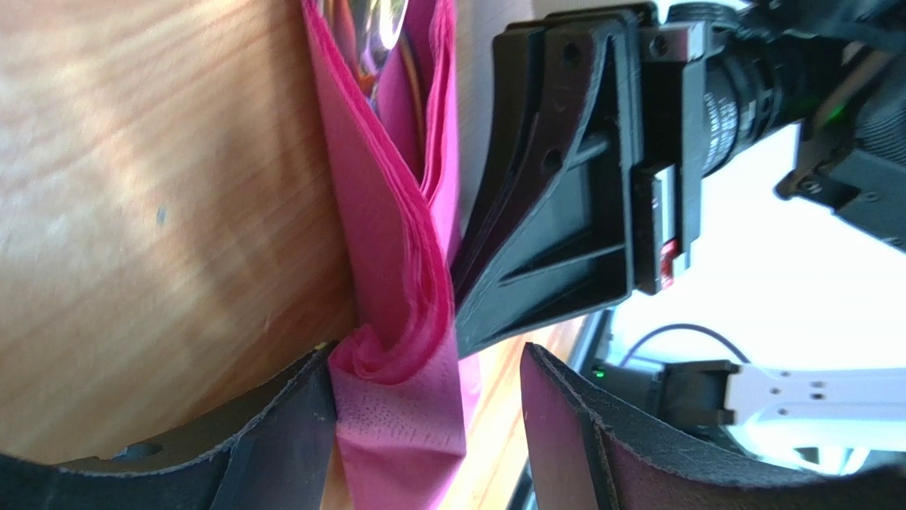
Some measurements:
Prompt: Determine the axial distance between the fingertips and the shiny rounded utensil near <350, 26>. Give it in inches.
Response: ~2.2 inches

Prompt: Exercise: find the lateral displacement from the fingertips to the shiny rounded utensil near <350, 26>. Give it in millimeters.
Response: 20 millimeters left

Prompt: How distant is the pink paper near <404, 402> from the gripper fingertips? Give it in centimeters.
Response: ~1.9 centimeters

